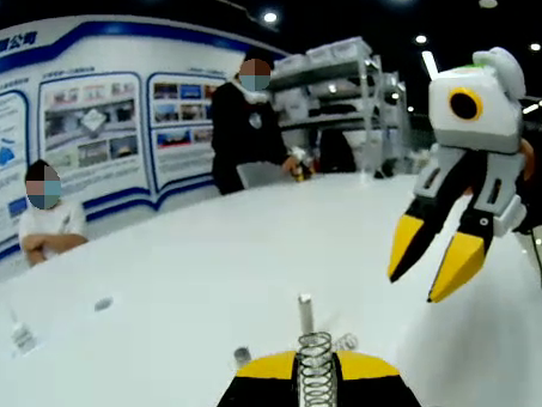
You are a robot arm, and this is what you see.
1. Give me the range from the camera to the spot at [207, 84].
around 2.42 metres
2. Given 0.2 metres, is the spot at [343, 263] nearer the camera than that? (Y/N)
N
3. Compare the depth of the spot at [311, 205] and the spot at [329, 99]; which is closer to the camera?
the spot at [311, 205]
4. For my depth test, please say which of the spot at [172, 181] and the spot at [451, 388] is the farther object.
the spot at [172, 181]
